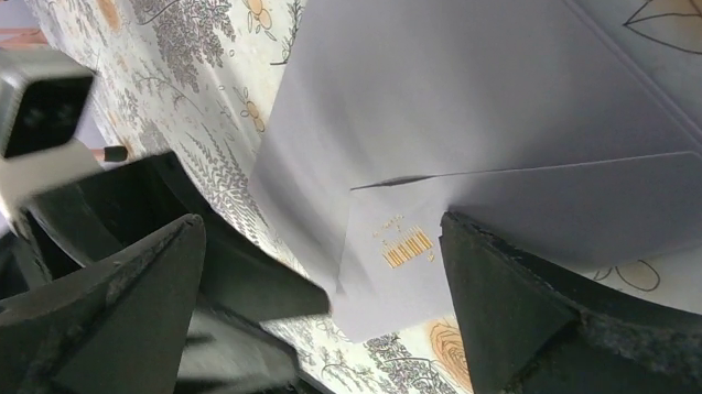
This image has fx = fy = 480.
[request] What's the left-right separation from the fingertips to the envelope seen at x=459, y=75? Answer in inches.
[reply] 1.4 in right
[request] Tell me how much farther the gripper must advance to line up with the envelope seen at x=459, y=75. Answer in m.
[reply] 0.014 m
